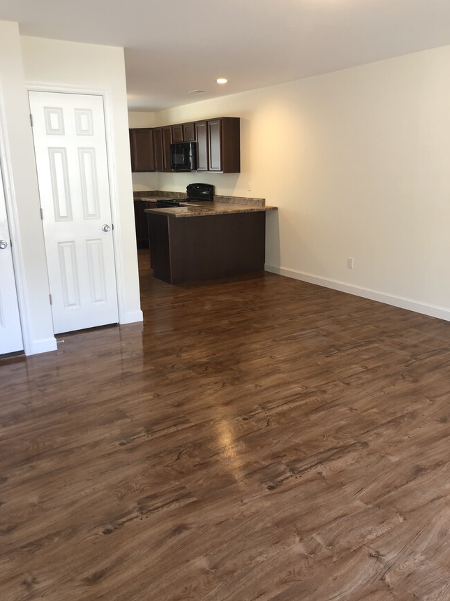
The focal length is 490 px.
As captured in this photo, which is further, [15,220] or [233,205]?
[233,205]

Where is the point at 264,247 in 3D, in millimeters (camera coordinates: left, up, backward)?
(-572, 768, -6996)

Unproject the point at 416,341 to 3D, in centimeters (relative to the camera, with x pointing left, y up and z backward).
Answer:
(-162, -35, -412)

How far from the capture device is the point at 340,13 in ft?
11.0

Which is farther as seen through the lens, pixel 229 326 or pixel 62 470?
pixel 229 326

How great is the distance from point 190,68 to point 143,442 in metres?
4.01

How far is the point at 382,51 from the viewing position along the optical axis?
177 inches

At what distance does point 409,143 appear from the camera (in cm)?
477

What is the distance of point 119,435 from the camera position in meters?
2.76

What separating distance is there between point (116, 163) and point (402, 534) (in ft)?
12.0

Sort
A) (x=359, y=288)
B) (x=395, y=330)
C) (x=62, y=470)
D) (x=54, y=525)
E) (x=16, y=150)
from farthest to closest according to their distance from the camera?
(x=359, y=288), (x=395, y=330), (x=16, y=150), (x=62, y=470), (x=54, y=525)

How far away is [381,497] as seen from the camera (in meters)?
2.20

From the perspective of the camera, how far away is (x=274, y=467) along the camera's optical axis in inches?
95.8

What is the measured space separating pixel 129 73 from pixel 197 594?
202 inches

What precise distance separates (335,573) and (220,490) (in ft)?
2.14

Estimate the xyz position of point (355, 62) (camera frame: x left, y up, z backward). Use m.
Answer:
(-1.34, 2.43, -4.98)

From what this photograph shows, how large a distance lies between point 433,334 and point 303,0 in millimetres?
2842

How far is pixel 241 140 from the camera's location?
710 centimetres

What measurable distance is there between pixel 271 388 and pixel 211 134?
4.96m

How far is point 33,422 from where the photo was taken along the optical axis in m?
2.93

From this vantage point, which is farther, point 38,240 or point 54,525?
point 38,240

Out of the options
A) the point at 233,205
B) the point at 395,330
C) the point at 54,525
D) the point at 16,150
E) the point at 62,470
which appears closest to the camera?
the point at 54,525

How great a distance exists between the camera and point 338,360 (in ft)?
12.2
